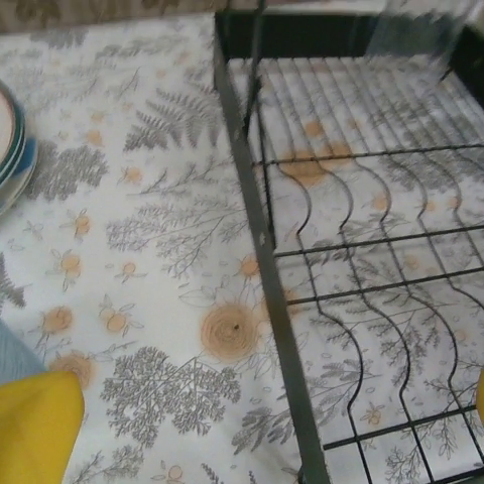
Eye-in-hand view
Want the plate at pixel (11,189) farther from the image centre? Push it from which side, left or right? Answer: right
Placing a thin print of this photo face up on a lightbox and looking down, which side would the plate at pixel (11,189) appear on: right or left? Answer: left
